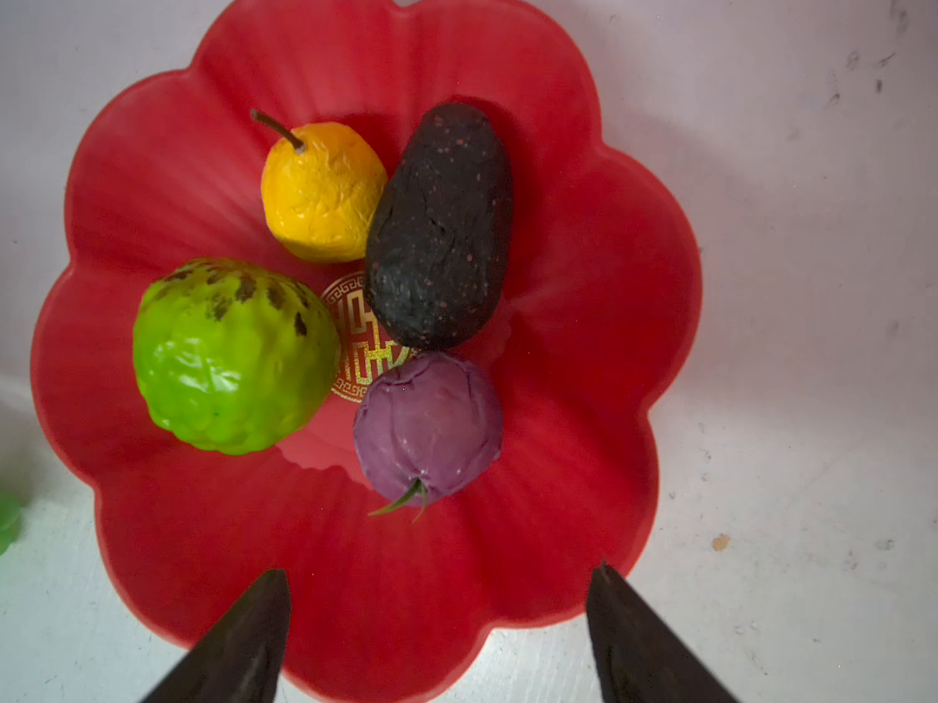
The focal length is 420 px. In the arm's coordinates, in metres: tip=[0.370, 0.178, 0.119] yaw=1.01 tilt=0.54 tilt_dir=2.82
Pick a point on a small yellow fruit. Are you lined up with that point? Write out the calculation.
Small yellow fruit: pixel (326, 174)
Spot straight below the gripper: (466, 485)
Error right in the image ≈ -0.046 m
Error up in the image ≈ 0.113 m
Image right, in the arm's axes = (cos(yaw), sin(yaw)) = (cos(1.01), sin(1.01)) = (0.532, 0.847)
Image up, in the arm's axes = (-sin(yaw), cos(yaw)) = (-0.847, 0.532)
Move = error right * image right + error up * image up = -0.046 * (0.532, 0.847) + 0.113 * (-0.847, 0.532) = (-0.120, 0.021) m
New position = tip + move = (0.370, 0.178) + (-0.120, 0.021) = (0.250, 0.199) m
Length of the move = sqrt((-0.120)^2 + 0.021^2) = 0.122 m
Lined up (within 0.02 m)? 0.122 >= 0.02, so no
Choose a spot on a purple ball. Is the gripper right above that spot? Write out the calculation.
Purple ball: pixel (431, 418)
Spot straight below the gripper: (466, 485)
Error right in the image ≈ -0.009 m
Error up in the image ≈ 0.031 m
Image right, in the arm's axes = (cos(yaw), sin(yaw)) = (cos(1.01), sin(1.01)) = (0.532, 0.847)
Image up, in the arm's axes = (-sin(yaw), cos(yaw)) = (-0.847, 0.532)
Move = error right * image right + error up * image up = -0.009 * (0.532, 0.847) + 0.031 * (-0.847, 0.532) = (-0.031, 0.009) m
New position = tip + move = (0.370, 0.178) + (-0.031, 0.009) = (0.339, 0.187) m
Length of the move = sqrt((-0.031)^2 + 0.009^2) = 0.032 m
Lined up (within 0.02 m)? 0.032 >= 0.02, so no
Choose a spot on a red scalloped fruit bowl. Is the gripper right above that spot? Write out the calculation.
Red scalloped fruit bowl: pixel (313, 51)
Spot straight below the gripper: (466, 485)
Error right in the image ≈ -0.059 m
Error up in the image ≈ 0.171 m
Image right, in the arm's axes = (cos(yaw), sin(yaw)) = (cos(1.01), sin(1.01)) = (0.532, 0.847)
Image up, in the arm's axes = (-sin(yaw), cos(yaw)) = (-0.847, 0.532)
Move = error right * image right + error up * image up = -0.059 * (0.532, 0.847) + 0.171 * (-0.847, 0.532) = (-0.176, 0.041) m
New position = tip + move = (0.370, 0.178) + (-0.176, 0.041) = (0.194, 0.219) m
Length of the move = sqrt((-0.176)^2 + 0.041^2) = 0.181 m
Lined up (within 0.02 m)? 0.181 >= 0.02, so no
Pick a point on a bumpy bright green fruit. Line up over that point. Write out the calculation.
Bumpy bright green fruit: pixel (238, 342)
Spot straight below the gripper: (466, 485)
Error right in the image ≈ -0.070 m
Error up in the image ≈ 0.055 m
Image right, in the arm's axes = (cos(yaw), sin(yaw)) = (cos(1.01), sin(1.01)) = (0.532, 0.847)
Image up, in the arm's axes = (-sin(yaw), cos(yaw)) = (-0.847, 0.532)
Move = error right * image right + error up * image up = -0.070 * (0.532, 0.847) + 0.055 * (-0.847, 0.532) = (-0.084, -0.030) m
New position = tip + move = (0.370, 0.178) + (-0.084, -0.030) = (0.286, 0.148) m
Length of the move = sqrt((-0.084)^2 + (-0.030)^2) = 0.089 m
Already lined up (within 0.02 m)? 0.089 >= 0.02, so no
